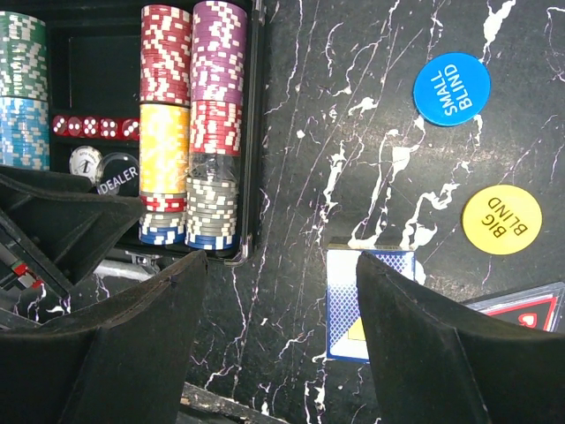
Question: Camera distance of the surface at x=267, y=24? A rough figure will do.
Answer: 276mm.

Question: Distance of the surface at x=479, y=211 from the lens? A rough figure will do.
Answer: 248mm.

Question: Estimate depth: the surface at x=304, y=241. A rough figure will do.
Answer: 291mm.

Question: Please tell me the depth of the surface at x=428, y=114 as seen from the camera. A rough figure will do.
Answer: 249mm.

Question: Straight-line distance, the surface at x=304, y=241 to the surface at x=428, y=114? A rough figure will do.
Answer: 136mm.

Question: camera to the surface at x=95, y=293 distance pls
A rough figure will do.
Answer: 356mm.

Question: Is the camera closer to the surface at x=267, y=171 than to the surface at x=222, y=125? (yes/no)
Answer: No.

